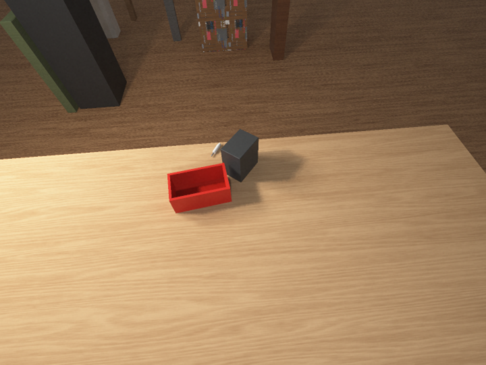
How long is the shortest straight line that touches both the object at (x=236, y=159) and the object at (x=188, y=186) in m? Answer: 0.006
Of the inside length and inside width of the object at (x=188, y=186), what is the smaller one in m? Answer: 0.060
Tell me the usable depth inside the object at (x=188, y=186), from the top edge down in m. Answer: 0.050
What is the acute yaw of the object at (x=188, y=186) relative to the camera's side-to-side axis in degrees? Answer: 13
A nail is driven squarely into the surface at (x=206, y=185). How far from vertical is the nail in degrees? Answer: 1
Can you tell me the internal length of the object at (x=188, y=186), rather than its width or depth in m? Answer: 0.117
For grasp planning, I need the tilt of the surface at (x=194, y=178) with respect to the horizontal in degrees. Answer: 90
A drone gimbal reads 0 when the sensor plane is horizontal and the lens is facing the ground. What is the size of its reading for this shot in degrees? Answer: 34
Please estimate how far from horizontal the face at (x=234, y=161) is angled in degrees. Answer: 90
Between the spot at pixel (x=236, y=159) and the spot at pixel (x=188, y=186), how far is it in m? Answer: 0.140
